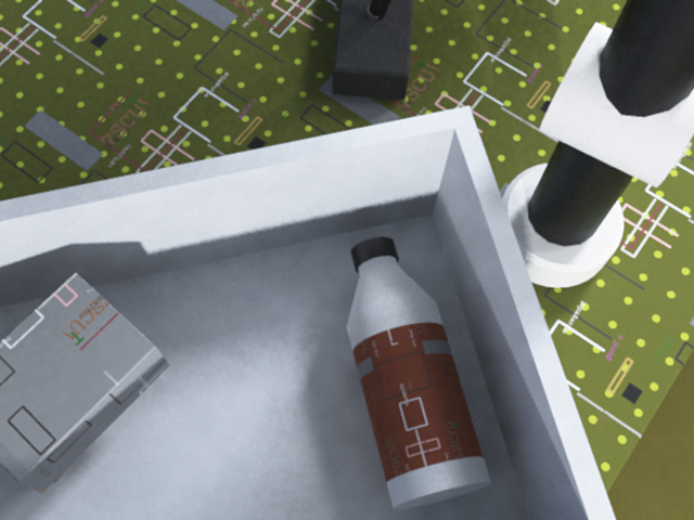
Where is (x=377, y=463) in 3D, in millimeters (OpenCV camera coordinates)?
(20, 130, 545)

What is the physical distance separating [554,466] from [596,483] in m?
0.03

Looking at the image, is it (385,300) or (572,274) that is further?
(572,274)

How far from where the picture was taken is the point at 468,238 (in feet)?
1.74

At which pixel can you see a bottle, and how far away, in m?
(410,384), 0.504 m

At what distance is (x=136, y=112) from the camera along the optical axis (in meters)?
0.65

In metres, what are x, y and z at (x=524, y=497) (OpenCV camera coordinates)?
(0.111, 0.149, 0.534)

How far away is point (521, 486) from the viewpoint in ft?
1.76

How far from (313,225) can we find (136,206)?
13.3 centimetres

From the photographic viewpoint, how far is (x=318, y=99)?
655mm

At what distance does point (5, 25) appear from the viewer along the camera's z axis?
0.68 metres

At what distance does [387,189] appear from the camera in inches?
22.06

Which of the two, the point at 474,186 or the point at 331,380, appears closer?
the point at 474,186

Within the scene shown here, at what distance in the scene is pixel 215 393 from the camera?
56.0 cm

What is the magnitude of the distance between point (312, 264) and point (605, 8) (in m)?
0.33

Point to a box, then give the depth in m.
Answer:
(55, 384), 0.479 m

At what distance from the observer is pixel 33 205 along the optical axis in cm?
48.2

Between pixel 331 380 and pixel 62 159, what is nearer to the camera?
pixel 331 380

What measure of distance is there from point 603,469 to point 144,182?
33.9 centimetres
